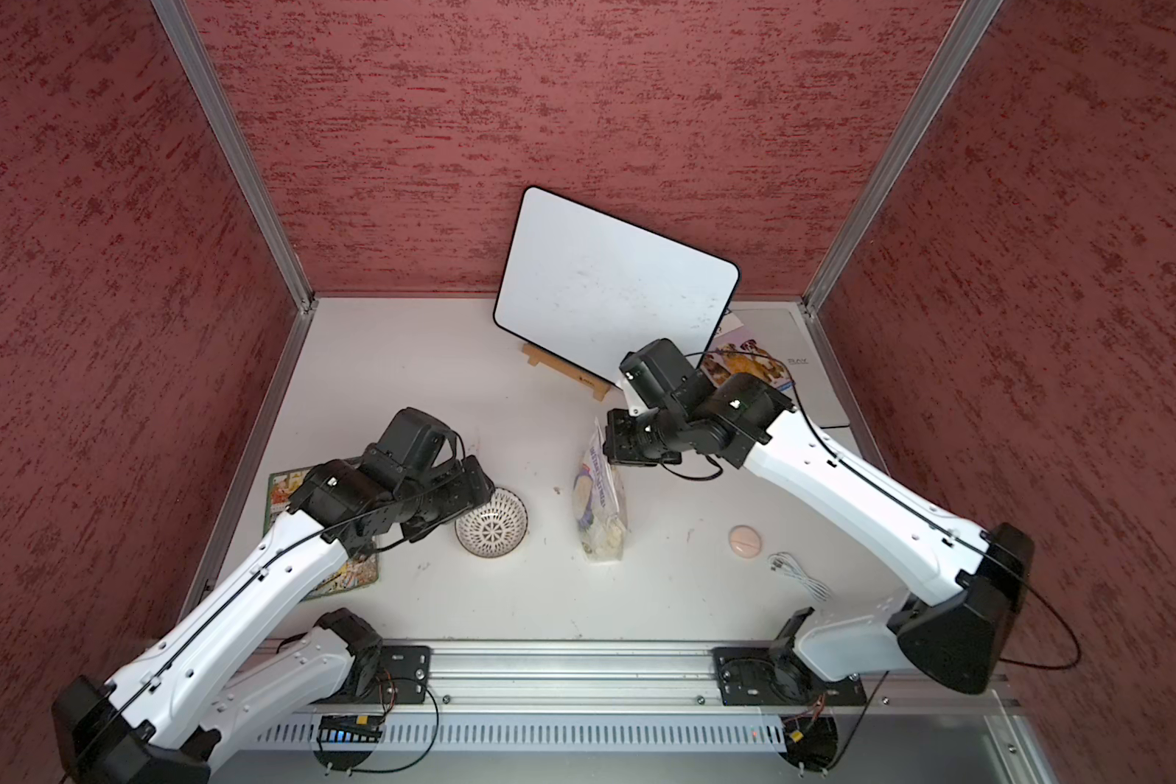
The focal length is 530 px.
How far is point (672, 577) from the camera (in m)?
0.845
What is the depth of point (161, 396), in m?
0.798
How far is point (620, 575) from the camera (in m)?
0.852
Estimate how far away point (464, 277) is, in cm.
123.8
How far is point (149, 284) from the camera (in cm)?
77.3
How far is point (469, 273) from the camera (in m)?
1.225
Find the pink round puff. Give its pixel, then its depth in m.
(745, 541), 0.865 m
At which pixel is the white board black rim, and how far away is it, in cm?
(592, 288), 97.7 cm
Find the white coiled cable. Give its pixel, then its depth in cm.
(786, 563), 84.3 cm
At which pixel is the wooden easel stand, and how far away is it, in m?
(536, 357), 1.073 m
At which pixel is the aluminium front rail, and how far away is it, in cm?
(517, 665), 77.4 cm
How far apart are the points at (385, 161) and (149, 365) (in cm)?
52.1
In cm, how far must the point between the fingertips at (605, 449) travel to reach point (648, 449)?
12.8
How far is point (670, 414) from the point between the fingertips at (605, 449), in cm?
18.4
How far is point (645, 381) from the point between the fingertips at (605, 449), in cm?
20.6
